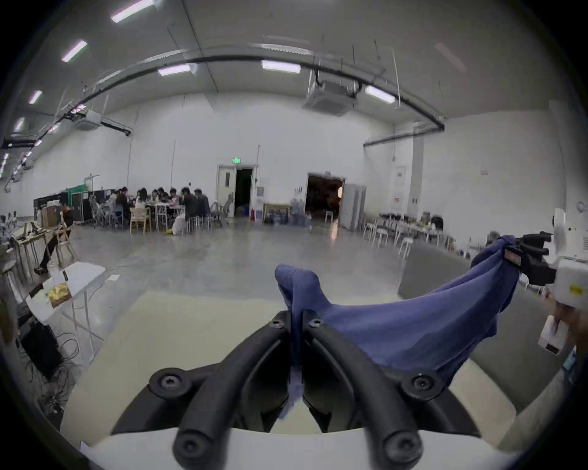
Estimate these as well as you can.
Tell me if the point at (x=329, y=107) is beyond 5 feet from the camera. yes
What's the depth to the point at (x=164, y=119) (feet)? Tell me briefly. 15.6 feet from the camera.
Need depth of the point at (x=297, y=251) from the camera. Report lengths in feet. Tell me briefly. Roughly 12.3 feet from the viewpoint.
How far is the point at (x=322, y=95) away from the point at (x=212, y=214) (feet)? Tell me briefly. Around 14.1 feet.
